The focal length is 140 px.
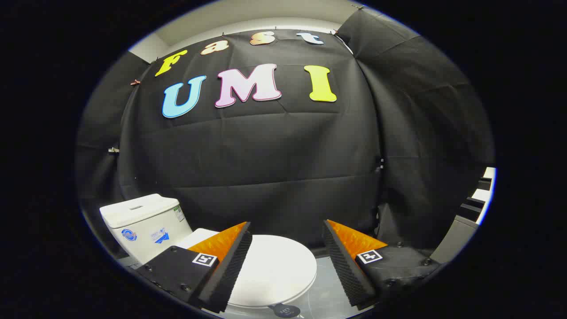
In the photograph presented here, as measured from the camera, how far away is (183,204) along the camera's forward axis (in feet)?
2.163

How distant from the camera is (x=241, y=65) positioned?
0.658 meters

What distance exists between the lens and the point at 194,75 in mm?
611

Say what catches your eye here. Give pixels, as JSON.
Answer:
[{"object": "white toilet", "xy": [146, 224]}]

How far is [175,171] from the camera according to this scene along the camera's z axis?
64.3 cm

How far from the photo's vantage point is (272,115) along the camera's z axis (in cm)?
69.6

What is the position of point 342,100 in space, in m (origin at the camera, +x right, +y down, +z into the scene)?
(0.329, -0.420, 0.734)

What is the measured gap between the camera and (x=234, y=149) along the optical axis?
27.00 inches

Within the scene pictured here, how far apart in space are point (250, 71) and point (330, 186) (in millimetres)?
913

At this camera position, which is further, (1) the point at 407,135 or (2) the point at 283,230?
(2) the point at 283,230

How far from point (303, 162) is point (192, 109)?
0.731 m

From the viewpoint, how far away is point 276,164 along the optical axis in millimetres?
717

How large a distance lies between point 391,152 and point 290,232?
811 millimetres

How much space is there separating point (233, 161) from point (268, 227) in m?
0.462

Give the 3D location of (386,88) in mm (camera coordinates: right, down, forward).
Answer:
(607, -516, 593)

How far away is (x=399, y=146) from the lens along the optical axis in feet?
2.024

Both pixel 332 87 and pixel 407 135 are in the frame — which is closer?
pixel 407 135
